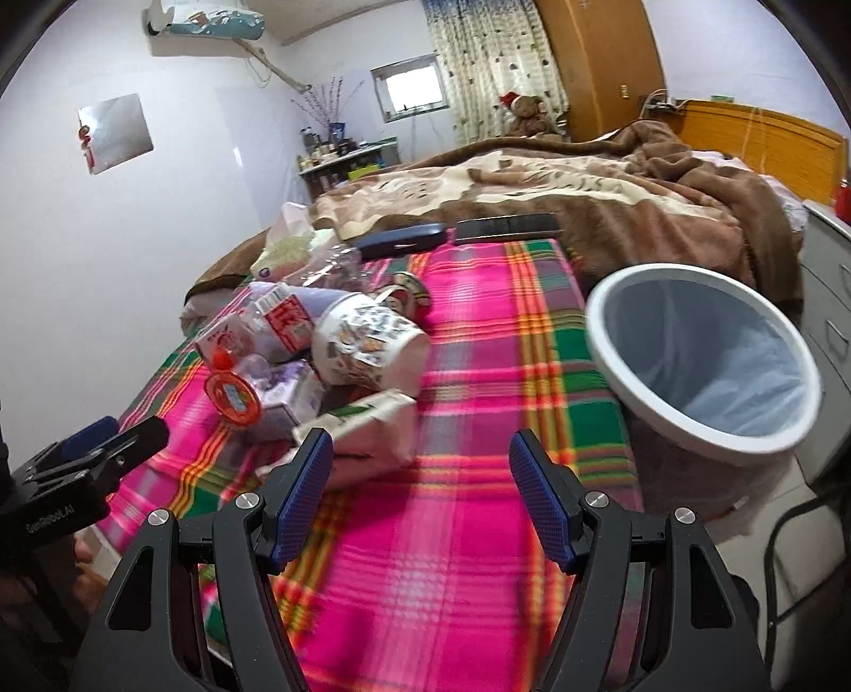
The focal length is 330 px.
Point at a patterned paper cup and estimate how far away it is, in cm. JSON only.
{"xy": [365, 344], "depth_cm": 21.7}
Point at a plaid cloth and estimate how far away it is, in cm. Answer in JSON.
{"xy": [420, 580], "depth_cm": 13.1}
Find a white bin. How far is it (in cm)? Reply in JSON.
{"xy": [692, 371], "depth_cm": 28.5}
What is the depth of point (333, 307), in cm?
24.6
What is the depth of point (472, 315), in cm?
29.9
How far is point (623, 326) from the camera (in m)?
0.292
